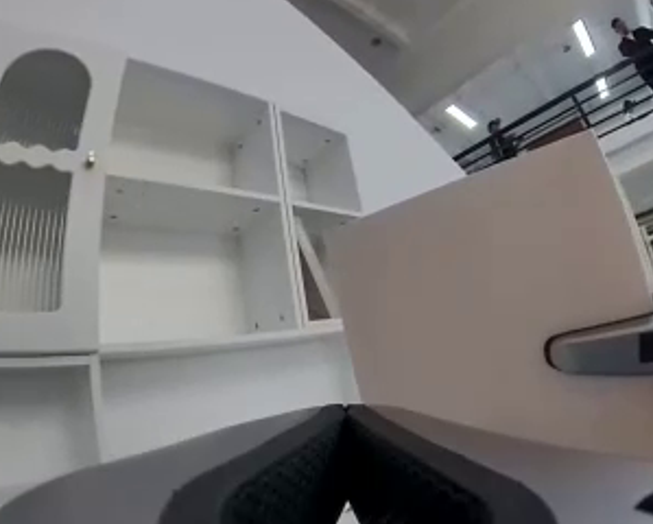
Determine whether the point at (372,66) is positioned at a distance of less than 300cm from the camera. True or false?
False
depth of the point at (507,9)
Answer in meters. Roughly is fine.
3.72m
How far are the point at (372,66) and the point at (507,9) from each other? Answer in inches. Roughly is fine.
90in
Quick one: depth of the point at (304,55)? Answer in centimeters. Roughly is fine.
143cm
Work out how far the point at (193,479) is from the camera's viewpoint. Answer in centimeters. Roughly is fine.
7cm
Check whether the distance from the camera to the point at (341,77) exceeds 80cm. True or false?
True
